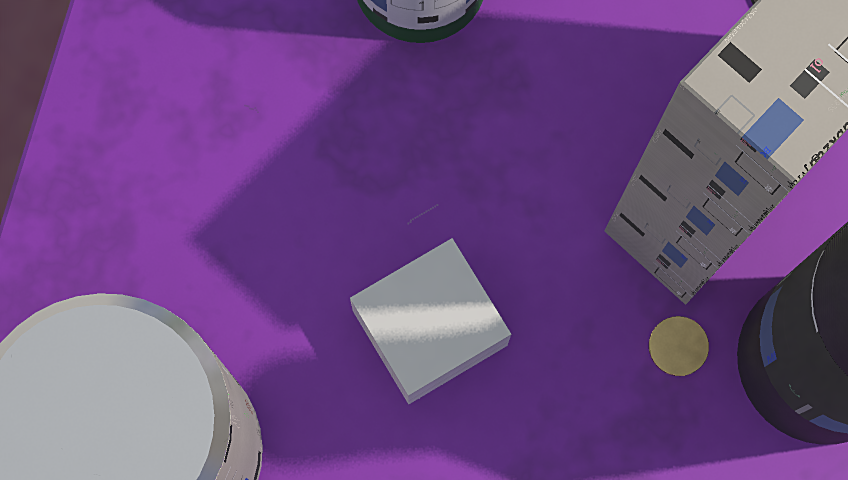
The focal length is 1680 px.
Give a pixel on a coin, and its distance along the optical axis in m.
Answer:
[678,346], 0.586 m

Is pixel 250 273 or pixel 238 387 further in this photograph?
pixel 250 273

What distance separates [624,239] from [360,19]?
12.6 cm

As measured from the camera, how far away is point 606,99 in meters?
0.61

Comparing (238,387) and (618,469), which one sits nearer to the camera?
(238,387)

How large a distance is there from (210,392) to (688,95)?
158 mm

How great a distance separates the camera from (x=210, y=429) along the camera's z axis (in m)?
0.47

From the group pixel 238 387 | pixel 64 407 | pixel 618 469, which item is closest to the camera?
pixel 64 407

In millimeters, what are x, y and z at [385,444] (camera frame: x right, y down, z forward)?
(-13, 71, 580)

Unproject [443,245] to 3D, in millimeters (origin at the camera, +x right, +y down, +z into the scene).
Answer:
(7, 2, 568)

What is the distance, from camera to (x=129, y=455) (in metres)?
0.47

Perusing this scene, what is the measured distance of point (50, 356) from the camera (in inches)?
18.71

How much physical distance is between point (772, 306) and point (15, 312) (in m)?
0.26

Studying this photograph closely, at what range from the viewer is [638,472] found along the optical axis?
0.58 m

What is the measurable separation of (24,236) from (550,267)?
187 millimetres

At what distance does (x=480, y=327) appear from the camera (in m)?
0.56

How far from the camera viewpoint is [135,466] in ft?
1.54

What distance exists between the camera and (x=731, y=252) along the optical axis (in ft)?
1.65
